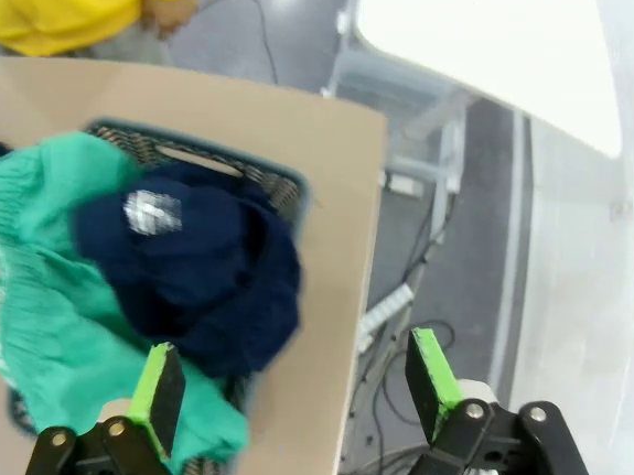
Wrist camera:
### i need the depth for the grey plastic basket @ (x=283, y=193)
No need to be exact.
About 0.37 m.

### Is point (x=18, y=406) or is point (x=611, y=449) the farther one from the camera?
Point (x=611, y=449).

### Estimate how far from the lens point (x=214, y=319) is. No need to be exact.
About 0.28 m.

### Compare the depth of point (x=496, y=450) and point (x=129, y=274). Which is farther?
Point (x=129, y=274).

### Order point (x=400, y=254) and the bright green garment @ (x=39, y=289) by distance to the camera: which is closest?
The bright green garment @ (x=39, y=289).

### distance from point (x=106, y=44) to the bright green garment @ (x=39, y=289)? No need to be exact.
About 0.55 m.

